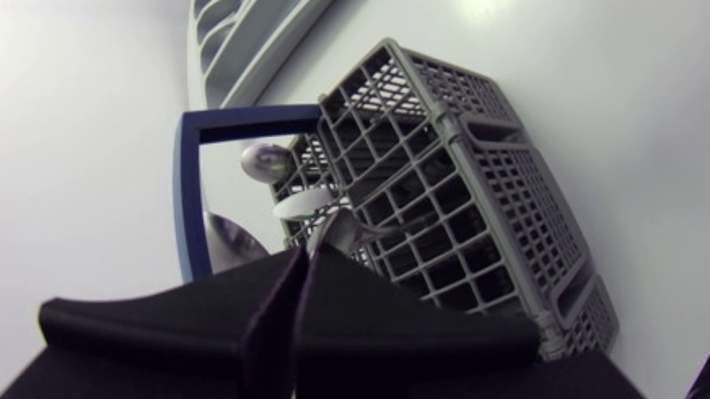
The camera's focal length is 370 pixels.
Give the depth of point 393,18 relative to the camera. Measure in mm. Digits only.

316

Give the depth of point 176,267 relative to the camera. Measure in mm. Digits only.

625

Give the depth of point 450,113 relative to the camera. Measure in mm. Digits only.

155

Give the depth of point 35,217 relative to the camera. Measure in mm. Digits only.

474

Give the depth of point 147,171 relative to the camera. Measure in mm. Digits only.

661

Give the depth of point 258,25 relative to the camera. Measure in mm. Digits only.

448

